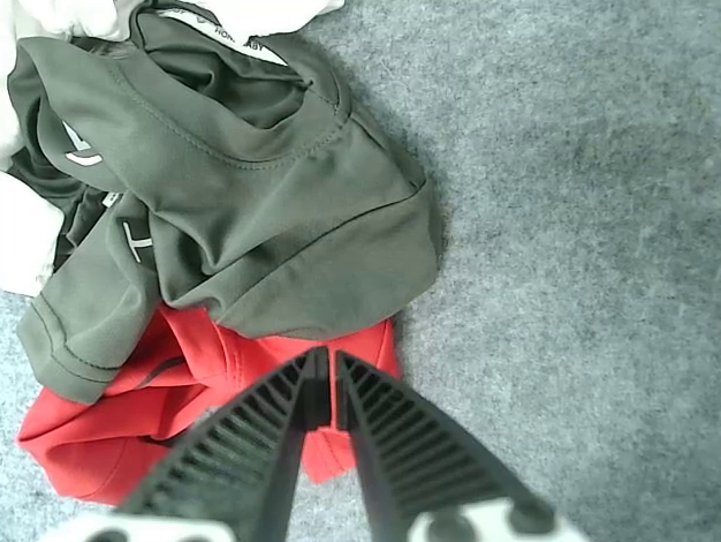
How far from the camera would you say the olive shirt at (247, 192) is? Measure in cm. It's 22.8 centimetres away.
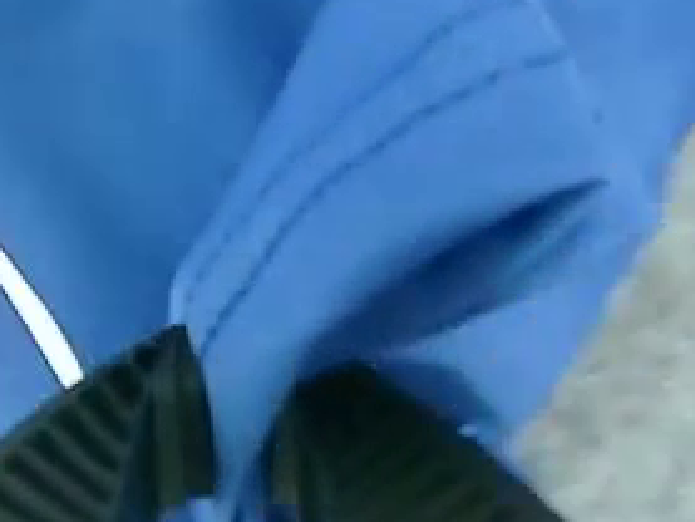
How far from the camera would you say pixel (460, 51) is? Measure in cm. It's 9.2 centimetres away.
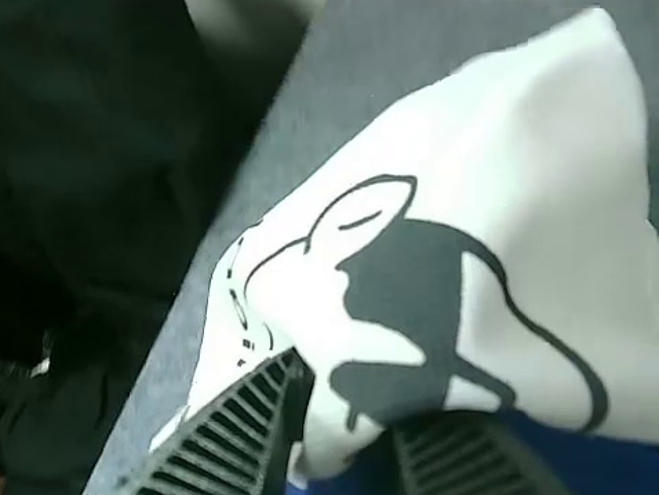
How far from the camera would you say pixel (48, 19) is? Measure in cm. It's 39.6 centimetres away.
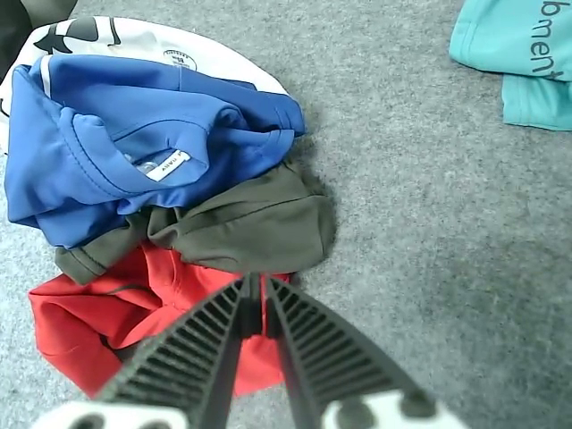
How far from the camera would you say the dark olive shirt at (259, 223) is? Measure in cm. It's 28.0 centimetres away.
